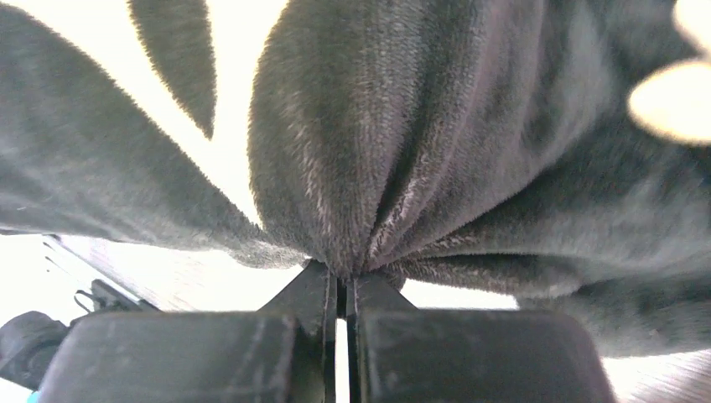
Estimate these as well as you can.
Judging by eye, the surface at <158, 128> is 106 millimeters from the camera.
Out of the surface at <41, 238> and the surface at <408, 153>, the one further from the camera is the surface at <41, 238>.
The distance between the lens and the plush at <402, 151> is 92 millimeters.
The picture puts the surface at <18, 259> at a depth of 675 millimeters.
Comparing the surface at <403, 174> and the surface at <417, 304>, the more distant object is the surface at <417, 304>.
From where the picture was taken, the surface at <137, 70> is about 100 millimeters away.
